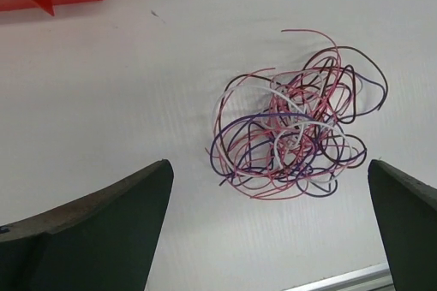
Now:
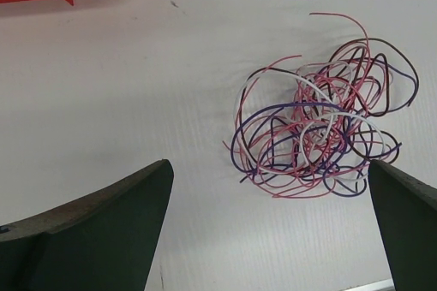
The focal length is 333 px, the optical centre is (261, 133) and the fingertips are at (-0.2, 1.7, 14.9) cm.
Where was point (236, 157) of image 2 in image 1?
[216, 162]
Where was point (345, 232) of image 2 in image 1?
[319, 228]
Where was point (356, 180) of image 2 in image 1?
[329, 181]
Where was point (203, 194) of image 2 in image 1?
[184, 196]
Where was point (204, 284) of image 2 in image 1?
[186, 278]
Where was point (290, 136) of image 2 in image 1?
[266, 141]
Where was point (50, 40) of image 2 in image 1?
[31, 50]
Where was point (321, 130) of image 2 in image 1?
[295, 136]
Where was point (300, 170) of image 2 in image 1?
[275, 173]
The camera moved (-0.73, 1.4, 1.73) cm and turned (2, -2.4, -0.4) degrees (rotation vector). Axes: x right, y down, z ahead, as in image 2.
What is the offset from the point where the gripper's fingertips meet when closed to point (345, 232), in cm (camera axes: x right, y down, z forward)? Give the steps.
Same point in image 1: (319, 228)
Lens distortion: small
With the camera's turn undone = (319, 228) rotated by (-2, 2.4, 0.4) degrees = (333, 242)
Shift in x = 333 - 345 = -12 px
Pixels from centre = 333 - 261 = 72 px
Depth = (focal length · move right - pixels from centre · move ahead) / shift = (333 · (-0.73) - 72 · 1.73) / (-12) = (-243.09 - 124.56) / (-12) = -367.65 / (-12) = 30.6 cm
Right of the camera ≈ 7.9 cm
Down from the camera ≈ 9.2 cm
Offset = (right, down, depth) - fingertips = (7.9, 9.2, 30.6) - (-0.2, 1.7, 14.9) = (8.1, 7.5, 15.7) cm
Would the fingertips close on that exact spot? no
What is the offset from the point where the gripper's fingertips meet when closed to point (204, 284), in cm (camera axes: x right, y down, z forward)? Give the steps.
Same point in image 1: (186, 278)
Lens distortion: small
With the camera's turn undone = (186, 278) rotated by (-2, 2.4, 0.4) degrees = (198, 290)
Shift in x = 198 - 204 = -6 px, too small to triangulate
Depth by eye ≈ 28.7 cm
Right of the camera = (x - centre x) · depth / focal length = (204 - 261) · 28.7 / 333 = -4.9 cm
Down from the camera = (y - centre y) · depth / focal length = (284 - 133) · 28.7 / 333 = 13.0 cm
Offset = (right, down, depth) - fingertips = (-4.9, 13.0, 28.7) - (-0.2, 1.7, 14.9) = (-4.7, 11.3, 13.8) cm
Would the fingertips close on that exact spot? no
